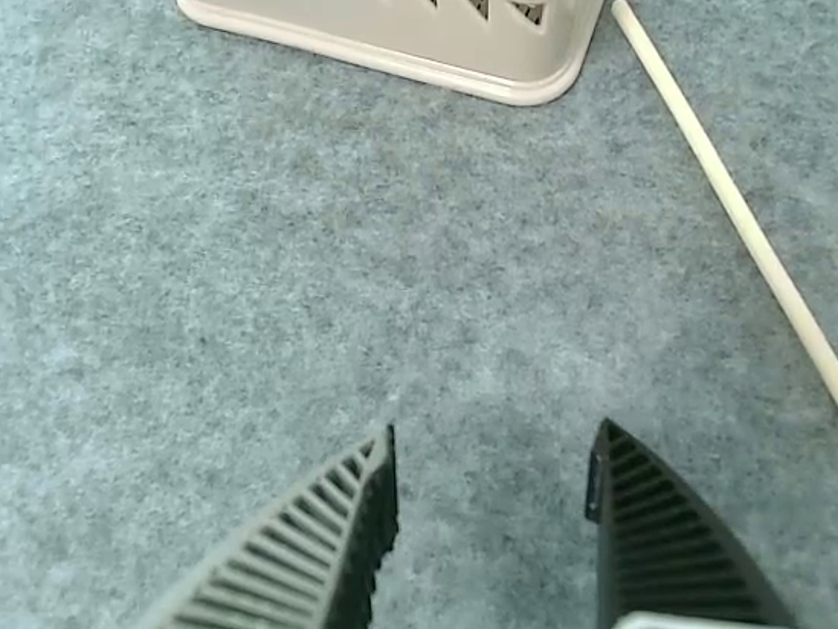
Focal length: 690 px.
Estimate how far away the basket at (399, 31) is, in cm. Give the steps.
Real span ≈ 12.3 cm
Edges: (238, 34), (593, 34)
Apparent span = 593 - 238 = 355 px
Distance = focal length × real span / apparent span = 690 × 12.3 / 355 = 23.9 cm
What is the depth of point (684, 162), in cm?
21.9
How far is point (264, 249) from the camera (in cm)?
21.2
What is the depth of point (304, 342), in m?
0.200
